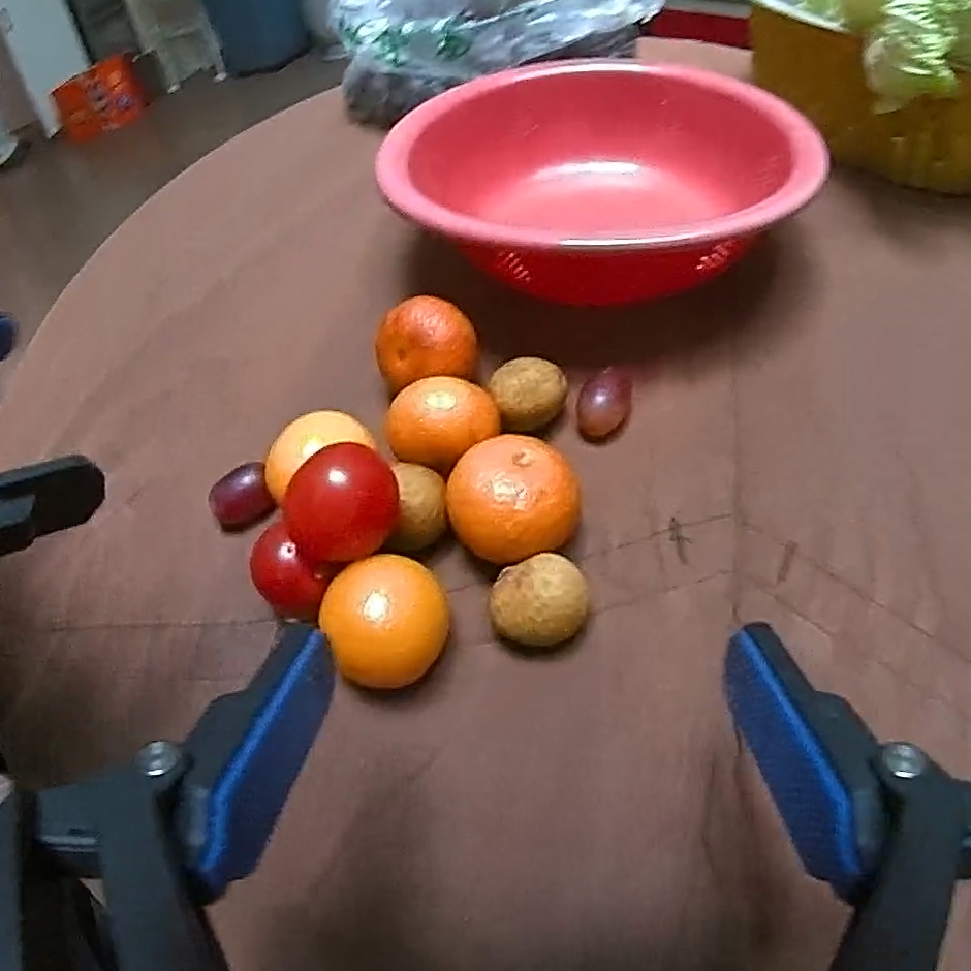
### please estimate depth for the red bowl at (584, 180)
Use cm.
31.7 centimetres

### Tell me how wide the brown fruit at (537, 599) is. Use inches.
1.0 inches

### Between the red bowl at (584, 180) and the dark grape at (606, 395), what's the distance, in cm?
16.7 centimetres

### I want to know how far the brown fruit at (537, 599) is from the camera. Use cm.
16.3 centimetres

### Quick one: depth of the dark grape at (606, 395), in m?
0.213 metres

